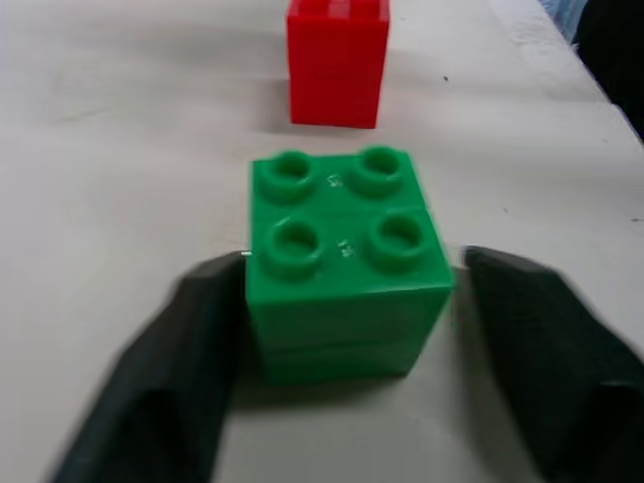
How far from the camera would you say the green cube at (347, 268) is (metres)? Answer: 0.067 m
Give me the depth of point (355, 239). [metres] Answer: 0.070 m
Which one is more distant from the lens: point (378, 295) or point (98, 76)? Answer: point (98, 76)
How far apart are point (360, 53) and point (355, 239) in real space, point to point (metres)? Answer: 0.074 m
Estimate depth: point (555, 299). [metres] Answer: 0.073 m
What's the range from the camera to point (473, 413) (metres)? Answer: 0.081 m
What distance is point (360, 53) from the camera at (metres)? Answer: 0.119 m
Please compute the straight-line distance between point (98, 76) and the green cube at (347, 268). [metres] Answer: 0.147 m
